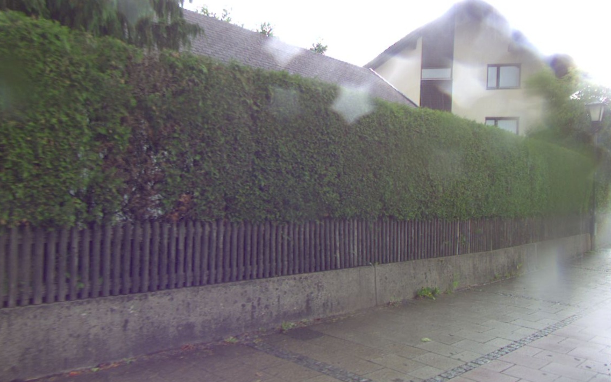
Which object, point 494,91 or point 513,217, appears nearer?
point 513,217

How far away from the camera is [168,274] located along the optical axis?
4.52m

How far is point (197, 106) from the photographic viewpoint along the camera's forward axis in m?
4.68

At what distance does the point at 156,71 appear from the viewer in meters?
4.44

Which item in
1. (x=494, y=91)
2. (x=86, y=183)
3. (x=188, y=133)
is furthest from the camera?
(x=494, y=91)

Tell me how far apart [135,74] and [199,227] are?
1.40 meters

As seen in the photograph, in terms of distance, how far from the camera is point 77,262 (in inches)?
154

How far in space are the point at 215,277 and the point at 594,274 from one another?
8337mm

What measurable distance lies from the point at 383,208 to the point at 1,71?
4.76m

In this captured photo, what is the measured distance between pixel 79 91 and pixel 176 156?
101 cm

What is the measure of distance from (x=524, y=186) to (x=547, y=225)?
2150 millimetres

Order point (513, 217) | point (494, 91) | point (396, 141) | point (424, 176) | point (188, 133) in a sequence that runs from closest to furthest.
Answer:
point (188, 133) < point (396, 141) < point (424, 176) < point (513, 217) < point (494, 91)

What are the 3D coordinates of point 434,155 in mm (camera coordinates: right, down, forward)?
(1793, -475, 7823)

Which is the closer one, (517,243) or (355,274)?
(355,274)

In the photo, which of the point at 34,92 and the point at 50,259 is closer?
the point at 34,92

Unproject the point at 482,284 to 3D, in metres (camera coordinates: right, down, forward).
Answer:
(2.79, 1.44, 8.87)

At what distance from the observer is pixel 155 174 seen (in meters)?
4.40

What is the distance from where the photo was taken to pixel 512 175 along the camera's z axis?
10.2m

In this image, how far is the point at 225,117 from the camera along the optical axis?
5.02 metres

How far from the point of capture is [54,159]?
3.69m

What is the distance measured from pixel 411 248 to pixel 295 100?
293 cm

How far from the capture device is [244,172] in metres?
5.14

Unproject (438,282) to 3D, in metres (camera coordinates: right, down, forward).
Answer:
(1.89, 1.27, 7.92)
